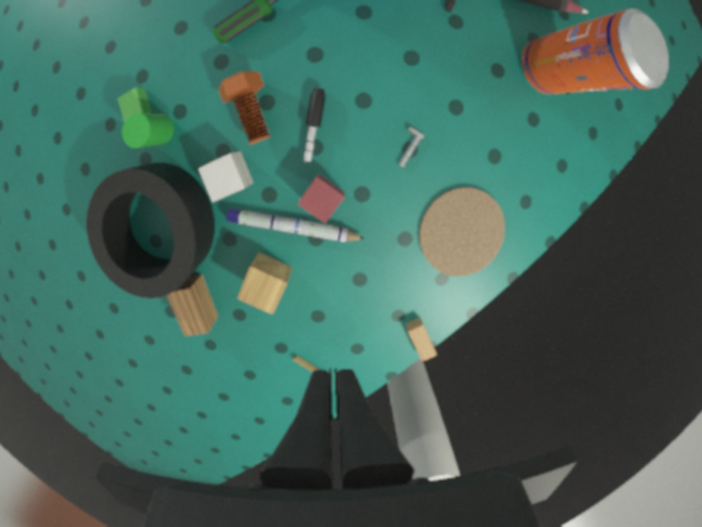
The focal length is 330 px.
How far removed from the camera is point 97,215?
8.86 inches

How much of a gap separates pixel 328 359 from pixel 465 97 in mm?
289

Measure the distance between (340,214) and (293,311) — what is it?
0.348 feet

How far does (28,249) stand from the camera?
278 millimetres

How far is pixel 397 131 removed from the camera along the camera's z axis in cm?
26.1

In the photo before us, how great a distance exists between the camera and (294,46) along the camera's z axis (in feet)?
0.75

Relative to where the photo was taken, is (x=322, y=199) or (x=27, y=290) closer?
(x=322, y=199)

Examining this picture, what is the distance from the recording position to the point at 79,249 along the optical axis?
28.3 centimetres

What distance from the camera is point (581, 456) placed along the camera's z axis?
1.77 m

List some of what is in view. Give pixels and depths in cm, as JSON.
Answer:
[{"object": "cube", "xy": [322, 198], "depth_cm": 25.4}, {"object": "coaster", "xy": [461, 232], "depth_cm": 29.2}, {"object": "marker", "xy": [291, 226], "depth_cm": 27.6}, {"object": "bolt", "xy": [246, 103], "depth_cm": 22.5}, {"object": "hex key", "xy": [411, 147], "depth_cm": 26.2}, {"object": "plug", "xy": [313, 119], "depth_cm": 24.3}]

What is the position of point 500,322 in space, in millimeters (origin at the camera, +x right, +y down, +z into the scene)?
(609, 239, 1242)

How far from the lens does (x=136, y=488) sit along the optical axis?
0.187ft

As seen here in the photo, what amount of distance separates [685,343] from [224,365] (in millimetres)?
2781

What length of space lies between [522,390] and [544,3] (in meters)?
1.62

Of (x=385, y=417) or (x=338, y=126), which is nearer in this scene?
(x=338, y=126)

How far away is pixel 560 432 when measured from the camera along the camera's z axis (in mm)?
1601

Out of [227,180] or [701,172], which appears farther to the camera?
[701,172]

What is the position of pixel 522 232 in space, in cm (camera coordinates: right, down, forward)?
(17.0, -3.1, 29.9)
